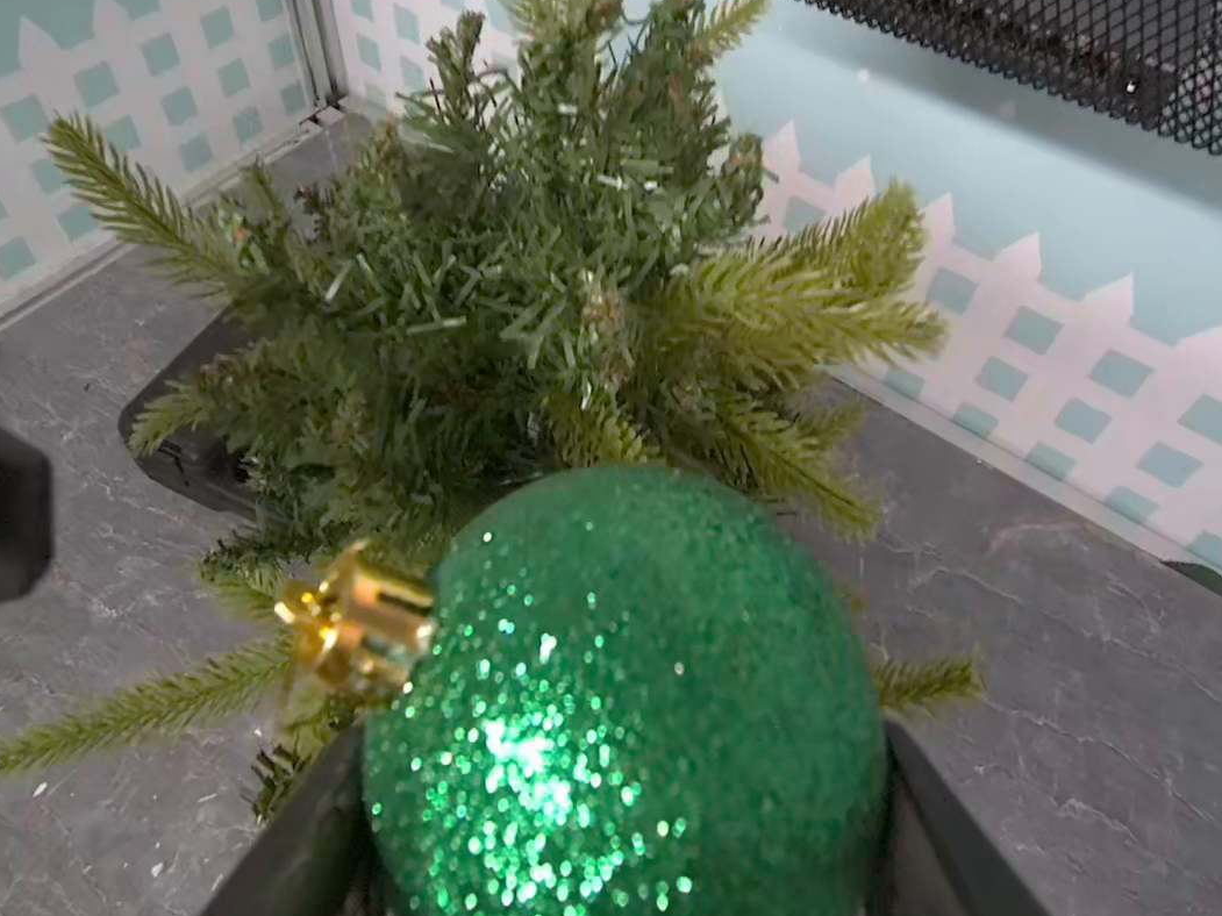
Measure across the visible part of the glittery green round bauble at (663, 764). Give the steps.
Actual size ≈ 5.1 cm
Edges: (364, 764), (884, 764)
Size in the image = 884 − 364 = 520 px
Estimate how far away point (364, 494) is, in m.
0.19
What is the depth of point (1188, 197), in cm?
45.9
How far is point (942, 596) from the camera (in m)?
0.52
